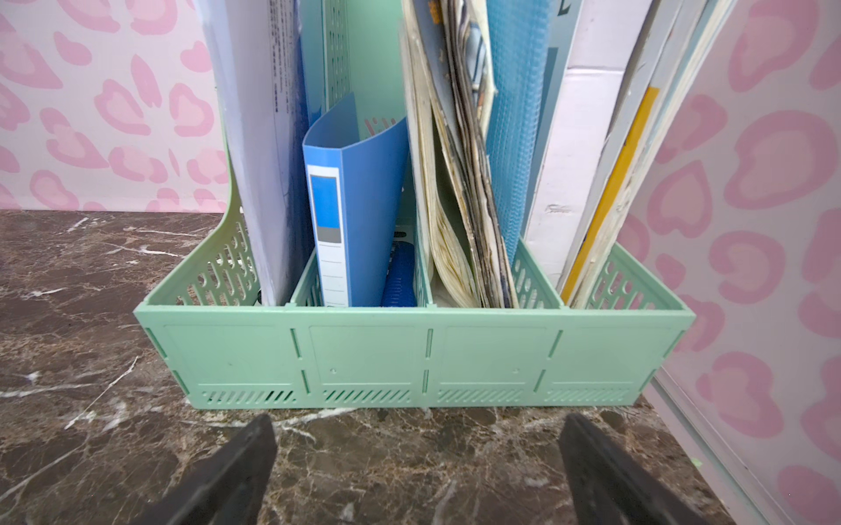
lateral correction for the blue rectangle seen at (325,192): left
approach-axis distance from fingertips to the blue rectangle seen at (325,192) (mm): 86
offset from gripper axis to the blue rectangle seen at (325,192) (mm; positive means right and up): -48, 51
